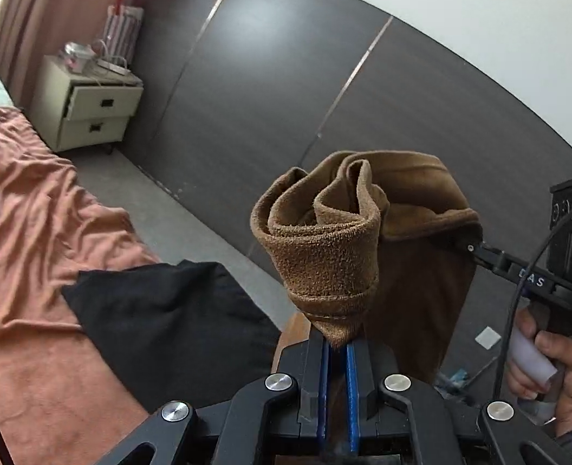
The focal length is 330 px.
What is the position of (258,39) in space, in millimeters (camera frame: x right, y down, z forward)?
(-133, -766, 1177)

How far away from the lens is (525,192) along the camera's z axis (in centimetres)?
96.4

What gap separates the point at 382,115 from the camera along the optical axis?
1094 mm

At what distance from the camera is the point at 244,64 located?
123.0cm

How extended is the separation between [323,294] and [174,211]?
58.28 inches

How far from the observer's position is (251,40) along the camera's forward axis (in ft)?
3.905

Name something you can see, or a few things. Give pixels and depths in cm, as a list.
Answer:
- black garment (169, 320): 46.9 cm
- brown fleecy garment (326, 244): 9.2 cm
- cream nightstand (88, 108): 117.9 cm

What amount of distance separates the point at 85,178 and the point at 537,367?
1600mm

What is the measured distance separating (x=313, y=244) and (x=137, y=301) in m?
0.452

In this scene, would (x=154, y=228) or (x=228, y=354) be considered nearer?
(x=228, y=354)

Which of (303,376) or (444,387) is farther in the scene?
(444,387)

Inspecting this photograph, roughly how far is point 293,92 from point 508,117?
0.800m

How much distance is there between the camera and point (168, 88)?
139.0cm

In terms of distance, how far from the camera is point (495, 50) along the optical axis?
0.866 meters

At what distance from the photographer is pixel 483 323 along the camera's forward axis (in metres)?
1.143

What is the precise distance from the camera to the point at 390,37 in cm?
99.7

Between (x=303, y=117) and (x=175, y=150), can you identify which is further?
(x=175, y=150)

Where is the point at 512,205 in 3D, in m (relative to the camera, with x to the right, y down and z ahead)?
(0.809, -0.099, 0.996)
